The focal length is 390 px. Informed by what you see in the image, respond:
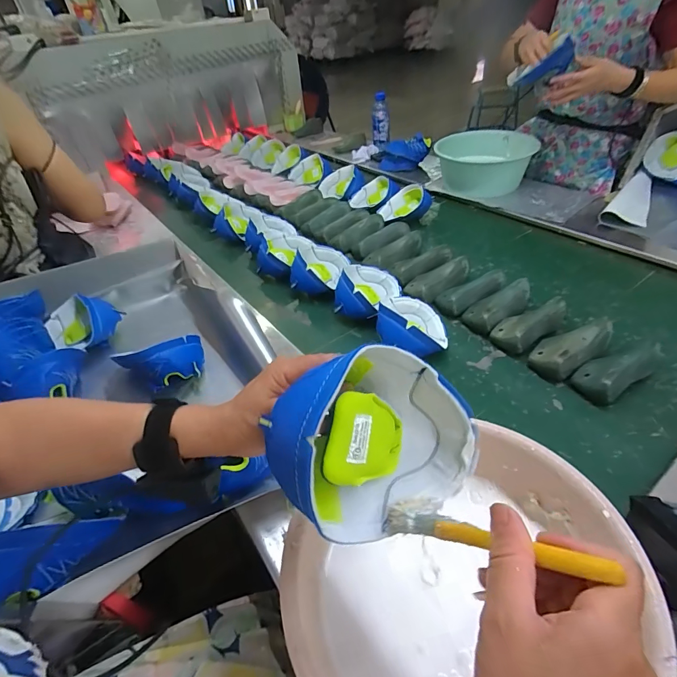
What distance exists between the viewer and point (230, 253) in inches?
46.09

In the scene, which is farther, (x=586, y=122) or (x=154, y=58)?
(x=154, y=58)

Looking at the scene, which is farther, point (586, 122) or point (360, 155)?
point (360, 155)

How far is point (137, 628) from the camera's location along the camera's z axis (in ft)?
1.473

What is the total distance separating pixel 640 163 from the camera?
1.184 metres

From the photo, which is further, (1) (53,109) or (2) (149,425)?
(1) (53,109)

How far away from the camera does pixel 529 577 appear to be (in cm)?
20.6

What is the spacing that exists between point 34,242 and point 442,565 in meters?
1.027

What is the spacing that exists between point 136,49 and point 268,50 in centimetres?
61.4

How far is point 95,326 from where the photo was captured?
76.9cm

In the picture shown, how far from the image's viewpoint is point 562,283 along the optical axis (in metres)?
0.923

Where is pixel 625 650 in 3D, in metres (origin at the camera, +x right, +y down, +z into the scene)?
(0.123, 0.134, 0.169)

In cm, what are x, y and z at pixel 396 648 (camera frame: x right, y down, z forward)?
(5.5, 29.4, 37.3)

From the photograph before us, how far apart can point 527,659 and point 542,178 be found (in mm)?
1463

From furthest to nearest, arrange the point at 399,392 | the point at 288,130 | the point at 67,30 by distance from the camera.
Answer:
the point at 288,130
the point at 67,30
the point at 399,392

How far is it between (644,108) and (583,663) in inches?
58.69

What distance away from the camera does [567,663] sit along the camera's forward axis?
0.171m

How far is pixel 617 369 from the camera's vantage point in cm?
63.8

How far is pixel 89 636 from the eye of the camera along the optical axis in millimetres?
426

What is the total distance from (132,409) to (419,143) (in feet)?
4.828

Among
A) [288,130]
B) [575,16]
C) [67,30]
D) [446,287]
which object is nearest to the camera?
[446,287]

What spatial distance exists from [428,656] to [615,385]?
20.38 inches

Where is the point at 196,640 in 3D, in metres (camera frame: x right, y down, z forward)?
(-0.157, 0.334, 0.435)
